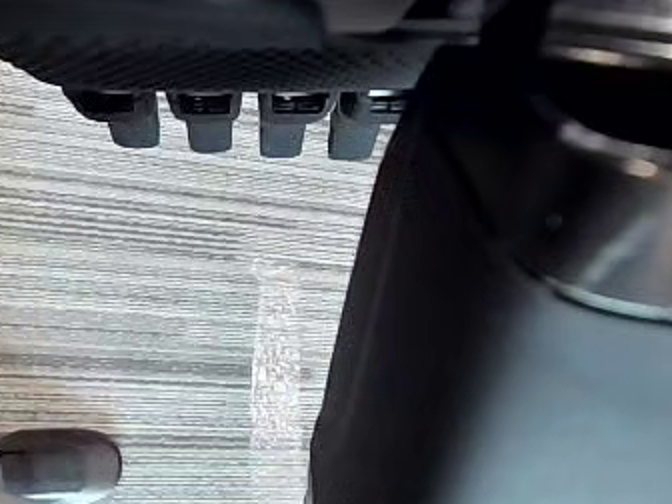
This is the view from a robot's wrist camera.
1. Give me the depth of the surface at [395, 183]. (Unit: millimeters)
Roughly 54 millimeters.
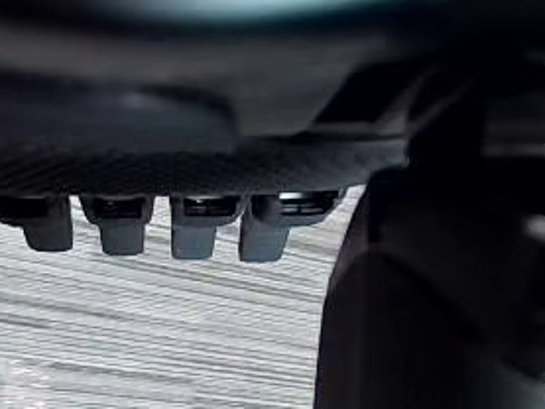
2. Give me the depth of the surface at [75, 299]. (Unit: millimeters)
Roughly 567 millimeters.
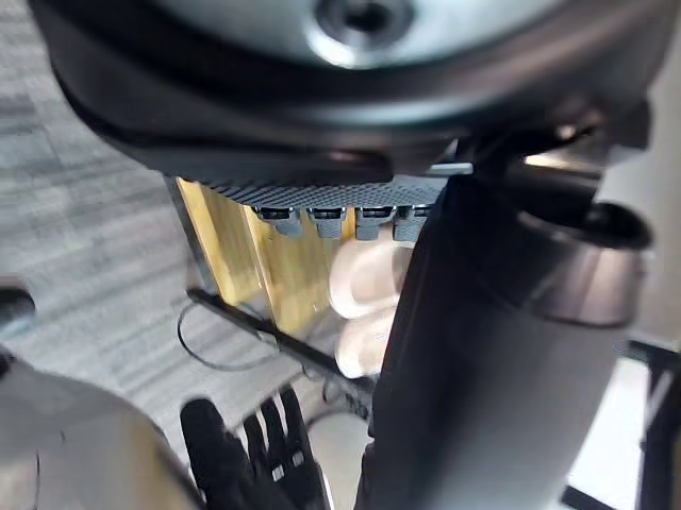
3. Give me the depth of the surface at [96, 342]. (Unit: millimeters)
Roughly 613 millimeters.
